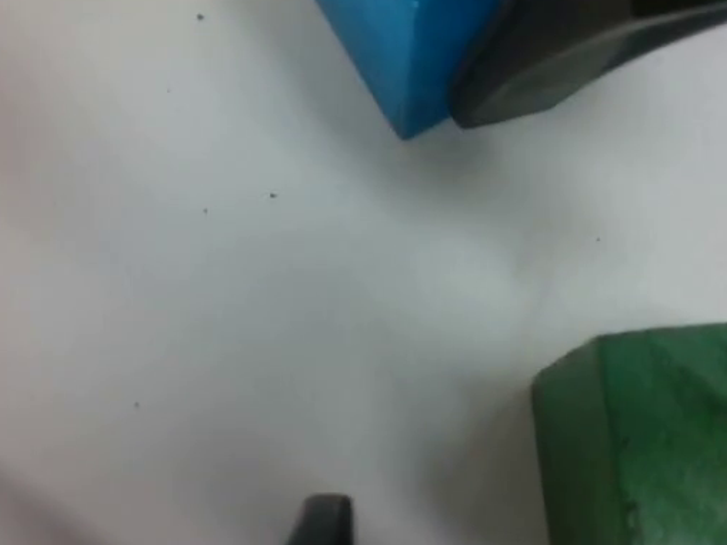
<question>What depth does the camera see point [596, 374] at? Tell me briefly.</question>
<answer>11.2 cm from the camera.</answer>
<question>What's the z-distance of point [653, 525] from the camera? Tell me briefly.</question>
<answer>About 10.4 cm.</answer>
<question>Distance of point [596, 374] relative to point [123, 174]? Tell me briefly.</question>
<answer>Approximately 10.2 cm.</answer>
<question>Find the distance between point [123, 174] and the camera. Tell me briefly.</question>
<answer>It's roughly 17.1 cm from the lens.</answer>
